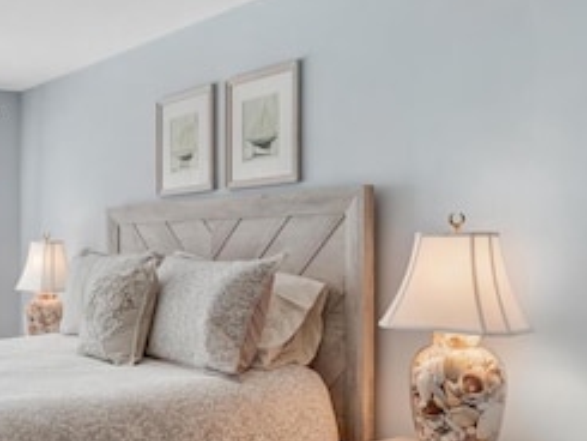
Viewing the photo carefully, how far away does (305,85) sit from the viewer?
10.1ft

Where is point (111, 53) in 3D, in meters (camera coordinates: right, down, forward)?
(-1.02, -0.94, 4.08)

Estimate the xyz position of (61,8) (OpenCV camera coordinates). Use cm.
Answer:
(-103, -95, 321)

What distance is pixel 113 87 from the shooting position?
4.09m

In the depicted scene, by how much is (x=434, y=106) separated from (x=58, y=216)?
8.84 feet

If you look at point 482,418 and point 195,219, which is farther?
point 195,219

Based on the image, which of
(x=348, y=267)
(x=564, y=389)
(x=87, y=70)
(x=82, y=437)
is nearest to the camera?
(x=82, y=437)

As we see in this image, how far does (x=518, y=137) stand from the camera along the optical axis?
96.8 inches

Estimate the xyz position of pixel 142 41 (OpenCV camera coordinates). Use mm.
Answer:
(-796, -939, 3855)

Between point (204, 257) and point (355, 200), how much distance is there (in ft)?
2.83

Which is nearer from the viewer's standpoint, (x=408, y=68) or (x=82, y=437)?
(x=82, y=437)

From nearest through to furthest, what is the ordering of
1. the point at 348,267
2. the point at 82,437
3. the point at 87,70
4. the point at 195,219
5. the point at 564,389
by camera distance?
1. the point at 82,437
2. the point at 564,389
3. the point at 348,267
4. the point at 195,219
5. the point at 87,70

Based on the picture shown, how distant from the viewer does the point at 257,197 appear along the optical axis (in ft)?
10.3

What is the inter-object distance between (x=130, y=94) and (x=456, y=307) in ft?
7.86

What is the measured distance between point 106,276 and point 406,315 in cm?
127

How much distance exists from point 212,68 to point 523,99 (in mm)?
1517

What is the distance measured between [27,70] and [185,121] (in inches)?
54.3

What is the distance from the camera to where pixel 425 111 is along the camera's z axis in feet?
8.81

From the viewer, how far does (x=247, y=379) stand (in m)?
2.52

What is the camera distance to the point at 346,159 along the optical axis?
292 cm

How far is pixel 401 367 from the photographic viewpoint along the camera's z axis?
2713mm

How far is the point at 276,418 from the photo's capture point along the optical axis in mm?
2462

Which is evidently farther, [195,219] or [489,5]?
[195,219]
